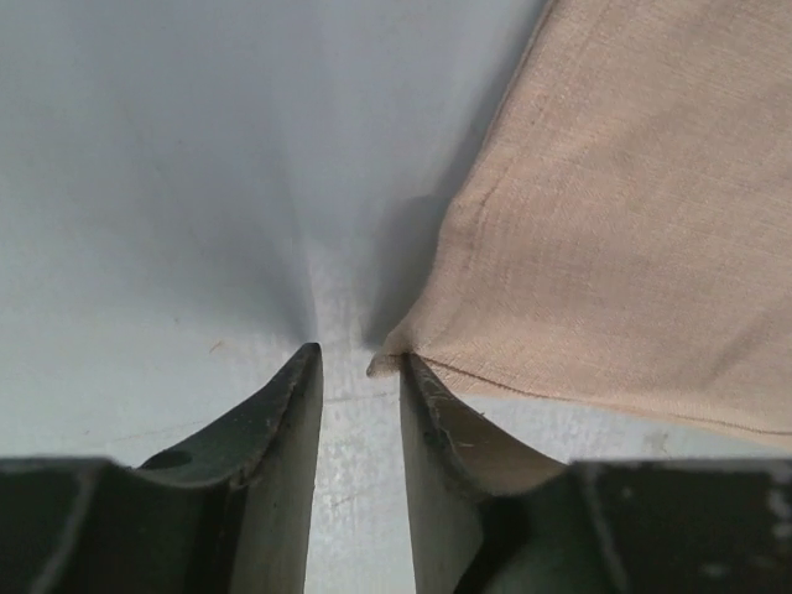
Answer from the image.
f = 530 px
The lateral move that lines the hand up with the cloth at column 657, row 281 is 3.6 in to the right.
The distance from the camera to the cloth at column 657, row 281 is 6.3 in.
